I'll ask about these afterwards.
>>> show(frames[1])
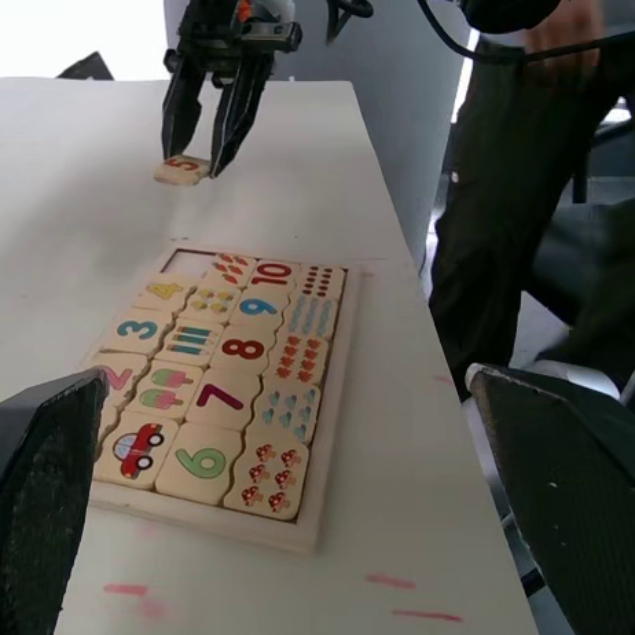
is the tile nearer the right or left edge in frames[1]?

left

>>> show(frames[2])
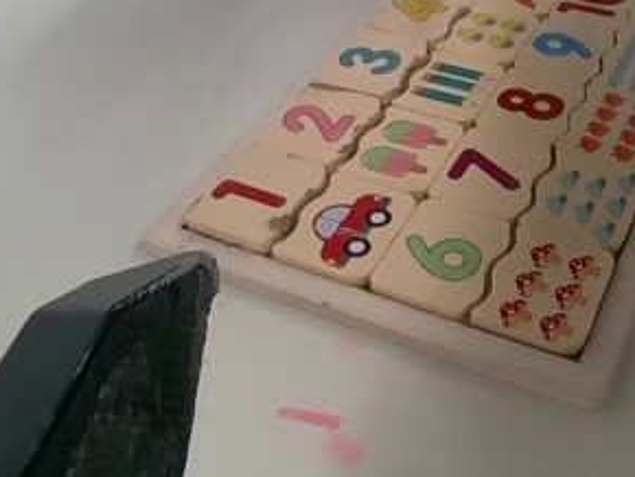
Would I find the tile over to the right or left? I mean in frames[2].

right

